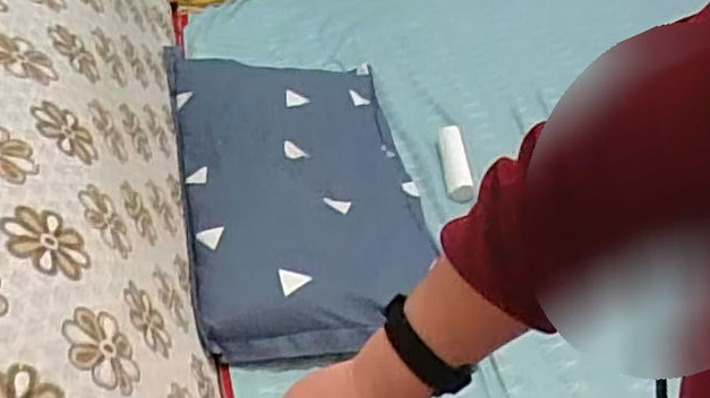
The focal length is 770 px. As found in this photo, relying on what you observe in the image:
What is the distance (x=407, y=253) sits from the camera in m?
1.190

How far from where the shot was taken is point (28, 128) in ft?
2.723

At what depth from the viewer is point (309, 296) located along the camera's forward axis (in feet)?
3.605

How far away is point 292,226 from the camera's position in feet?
3.963

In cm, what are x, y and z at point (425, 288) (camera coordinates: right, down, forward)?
(5.0, 6.4, 55.0)

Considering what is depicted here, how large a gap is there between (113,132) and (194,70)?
21.93 inches

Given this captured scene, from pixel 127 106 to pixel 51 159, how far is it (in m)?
0.356

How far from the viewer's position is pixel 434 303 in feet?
1.795

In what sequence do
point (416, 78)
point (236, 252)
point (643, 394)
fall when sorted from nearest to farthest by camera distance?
1. point (643, 394)
2. point (236, 252)
3. point (416, 78)

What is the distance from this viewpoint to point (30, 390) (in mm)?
594

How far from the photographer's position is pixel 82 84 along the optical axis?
1.006 m

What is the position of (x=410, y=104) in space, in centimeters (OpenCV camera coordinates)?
(11.5, -19.6, 159.7)

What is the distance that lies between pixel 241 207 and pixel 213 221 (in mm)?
59

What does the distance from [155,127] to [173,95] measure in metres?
0.216

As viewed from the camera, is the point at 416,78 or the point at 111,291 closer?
the point at 111,291

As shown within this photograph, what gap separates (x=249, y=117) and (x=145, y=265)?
0.560 metres

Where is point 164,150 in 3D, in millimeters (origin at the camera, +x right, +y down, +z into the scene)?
(-312, -79, 1264)

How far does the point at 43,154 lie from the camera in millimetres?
814

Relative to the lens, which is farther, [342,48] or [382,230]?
[342,48]

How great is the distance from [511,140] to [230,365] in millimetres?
763

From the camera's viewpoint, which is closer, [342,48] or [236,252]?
[236,252]

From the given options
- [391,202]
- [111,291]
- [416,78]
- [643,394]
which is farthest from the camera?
[416,78]

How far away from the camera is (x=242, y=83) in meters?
1.545
